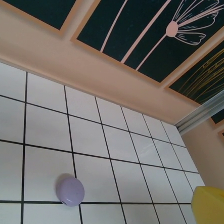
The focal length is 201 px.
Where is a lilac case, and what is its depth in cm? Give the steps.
Pixel: (70, 190)
Edges: (64, 179), (77, 205)
Size in pixels = √((77 - 64)² + (205 - 179)²) = 29 px
Physical size ≈ 4.8 cm
Depth = focal length · physical size / size in pixels = 201 · 4.8 / 29 = 33.3 cm
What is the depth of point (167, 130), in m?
0.718
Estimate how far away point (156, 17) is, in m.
0.453
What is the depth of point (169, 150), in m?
0.647
